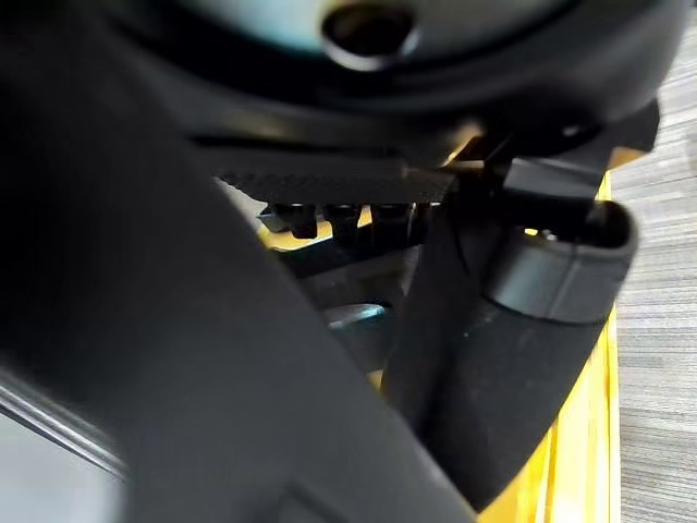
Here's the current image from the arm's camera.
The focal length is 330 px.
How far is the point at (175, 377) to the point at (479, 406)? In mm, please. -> ~58 mm
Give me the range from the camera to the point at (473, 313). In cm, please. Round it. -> ~6 cm
